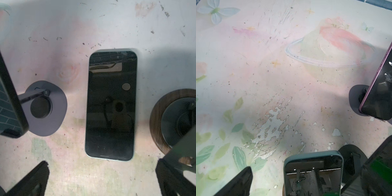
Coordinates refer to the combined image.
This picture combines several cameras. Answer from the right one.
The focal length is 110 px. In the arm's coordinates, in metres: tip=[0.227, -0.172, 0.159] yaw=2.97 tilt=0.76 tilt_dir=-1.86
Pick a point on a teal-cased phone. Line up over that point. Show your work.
Teal-cased phone: at (313, 174)
Going straight down, the gripper lands at: (301, 163)
Error right in the picture ≈ 0.017 m
Error up in the picture ≈ -0.014 m
Picture right, in the arm's axes = (cos(yaw), sin(yaw)) = (cos(2.97), sin(2.97)) = (-0.985, 0.171)
Picture up, in the arm's axes = (-sin(yaw), cos(yaw)) = (-0.171, -0.985)
Move = error right × picture right + error up × picture up = 0.017 × (-0.985, 0.171) + (-0.014) × (-0.171, -0.985) = (-0.014, 0.017) m
Goal = tip + move = (0.227, -0.172) + (-0.014, 0.017) = (0.213, -0.155) m
Length of the move = √((-0.014)² + 0.017²) = 0.022 m
Already lined up (within 0.02 m)? 0.022 ≥ 0.02, so no
